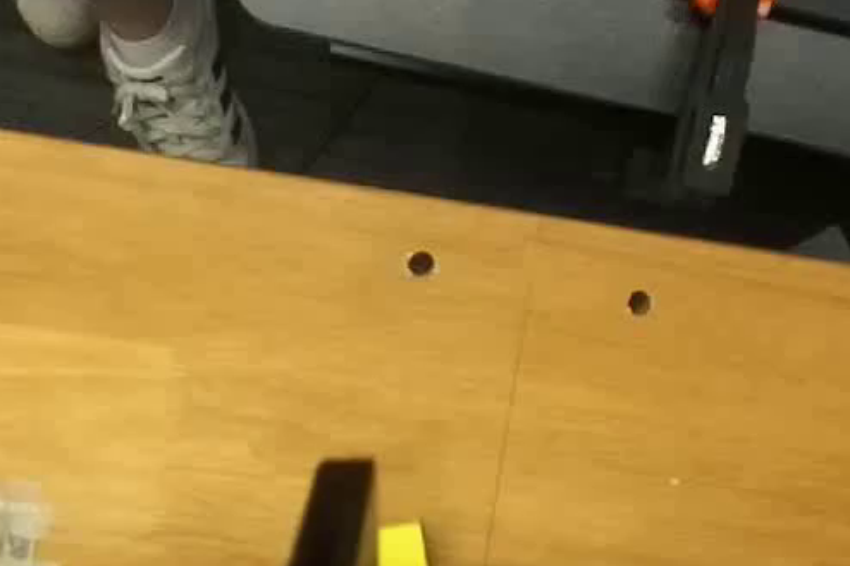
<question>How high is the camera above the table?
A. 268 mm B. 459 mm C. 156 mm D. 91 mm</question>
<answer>B</answer>
